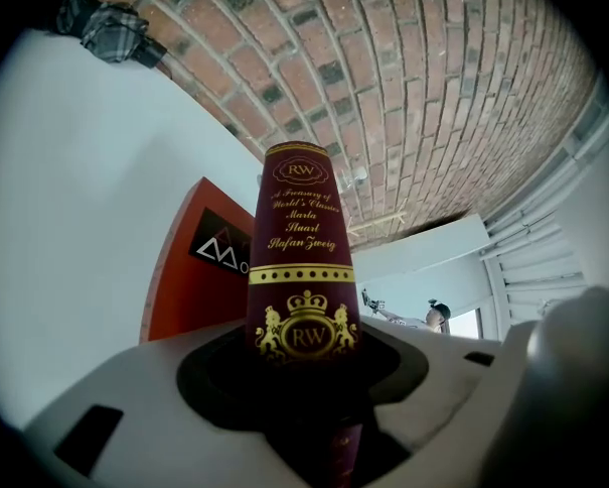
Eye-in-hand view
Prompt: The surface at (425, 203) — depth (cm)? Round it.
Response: approximately 72 centimeters

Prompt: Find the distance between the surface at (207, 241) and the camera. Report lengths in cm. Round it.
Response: approximately 13 centimeters

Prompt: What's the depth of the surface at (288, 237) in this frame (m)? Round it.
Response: approximately 0.08 meters

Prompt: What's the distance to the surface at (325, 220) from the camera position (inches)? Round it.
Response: approximately 4 inches

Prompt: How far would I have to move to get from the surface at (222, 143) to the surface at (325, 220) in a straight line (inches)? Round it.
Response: approximately 11 inches

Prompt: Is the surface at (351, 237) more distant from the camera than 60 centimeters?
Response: yes

